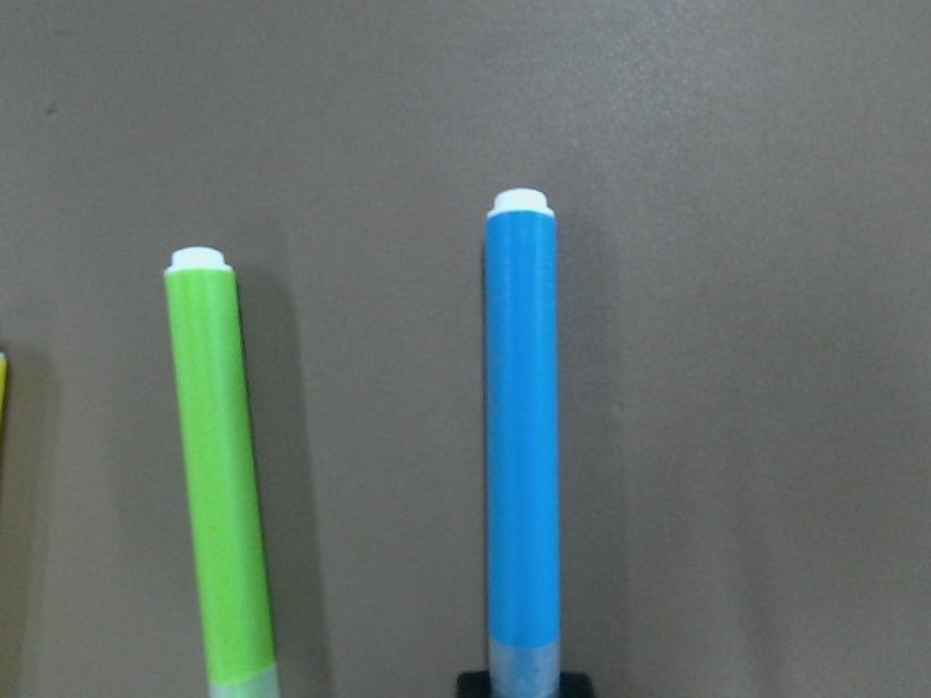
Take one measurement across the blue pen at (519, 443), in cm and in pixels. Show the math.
Actual size: about 1.4 cm
Endpoints: (488, 443), (556, 443)
Size in pixels = 556 - 488 = 68 px
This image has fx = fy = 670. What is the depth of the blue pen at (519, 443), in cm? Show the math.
Depth = focal length * actual size / size in pixels = 670 * 1.4 / 68 = 13.8 cm
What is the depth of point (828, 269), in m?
0.148
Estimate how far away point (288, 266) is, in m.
0.164
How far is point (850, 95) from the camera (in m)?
0.148
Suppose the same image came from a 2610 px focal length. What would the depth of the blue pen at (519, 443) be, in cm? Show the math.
Depth = focal length * actual size / size in pixels = 2610 * 1.4 / 68 = 53.7 cm
